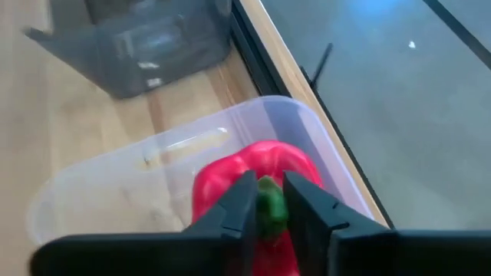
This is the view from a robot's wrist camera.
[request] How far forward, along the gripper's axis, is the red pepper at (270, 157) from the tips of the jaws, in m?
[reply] 0.007
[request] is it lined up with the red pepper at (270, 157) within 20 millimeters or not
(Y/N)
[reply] Y.
